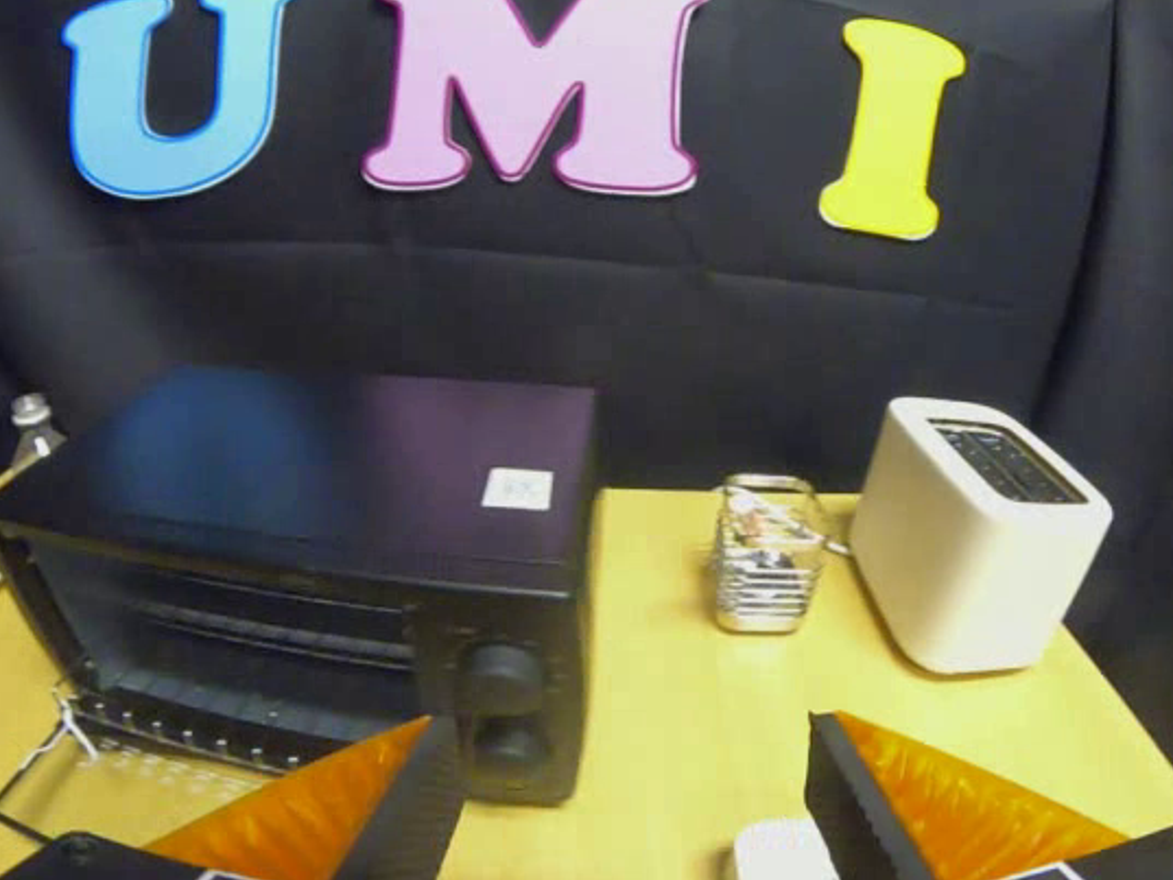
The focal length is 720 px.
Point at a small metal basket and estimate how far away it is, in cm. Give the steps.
Position in the image: (769, 555)
Endpoints: (713, 548), (823, 564)
Size in pixels = √((823 - 713)² + (564 - 548)²) = 111 px
Real size ≈ 8.2 cm
Depth = focal length · real size / size in pixels = 720 · 8.2 / 111 = 53.2 cm
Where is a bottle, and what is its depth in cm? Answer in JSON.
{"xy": [31, 426], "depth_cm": 37.9}
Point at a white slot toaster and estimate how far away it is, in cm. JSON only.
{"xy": [979, 533], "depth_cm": 40.8}
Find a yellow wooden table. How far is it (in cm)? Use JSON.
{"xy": [634, 653], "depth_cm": 47.6}
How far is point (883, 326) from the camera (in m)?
0.831
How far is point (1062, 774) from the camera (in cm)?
34.7
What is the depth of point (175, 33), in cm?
55.7
